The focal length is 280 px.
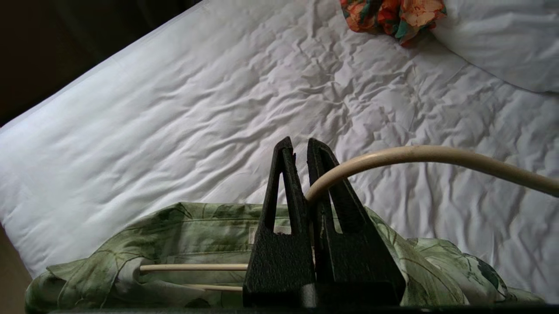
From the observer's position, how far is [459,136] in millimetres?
637

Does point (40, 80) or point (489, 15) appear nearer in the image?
point (489, 15)

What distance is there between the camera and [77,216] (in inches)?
21.48

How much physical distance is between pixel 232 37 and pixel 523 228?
79.2 centimetres

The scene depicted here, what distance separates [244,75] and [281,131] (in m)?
0.18

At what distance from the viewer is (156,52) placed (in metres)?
0.72

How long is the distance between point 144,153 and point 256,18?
1.572 feet

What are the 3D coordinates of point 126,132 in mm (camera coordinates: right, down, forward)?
(-341, -56, 623)

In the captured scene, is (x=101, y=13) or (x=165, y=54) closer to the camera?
(x=165, y=54)

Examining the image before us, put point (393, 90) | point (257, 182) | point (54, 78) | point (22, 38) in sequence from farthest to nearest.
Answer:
point (54, 78) > point (22, 38) > point (393, 90) > point (257, 182)

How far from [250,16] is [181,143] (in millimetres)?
427

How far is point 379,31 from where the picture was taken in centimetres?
78.0

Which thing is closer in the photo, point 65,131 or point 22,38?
point 65,131

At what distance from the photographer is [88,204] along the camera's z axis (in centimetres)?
55.6

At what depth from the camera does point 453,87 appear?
0.70 metres

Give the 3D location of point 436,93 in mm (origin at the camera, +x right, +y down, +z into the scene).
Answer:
(391, -158, 694)

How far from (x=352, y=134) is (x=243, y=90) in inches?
11.03

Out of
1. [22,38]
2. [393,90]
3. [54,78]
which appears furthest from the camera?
[54,78]

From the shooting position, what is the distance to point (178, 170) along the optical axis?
592mm

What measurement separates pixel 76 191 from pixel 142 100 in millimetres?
241

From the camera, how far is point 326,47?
0.75 m

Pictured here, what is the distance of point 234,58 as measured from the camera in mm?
724

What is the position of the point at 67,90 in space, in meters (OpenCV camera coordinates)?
(-0.506, -0.159, 0.664)
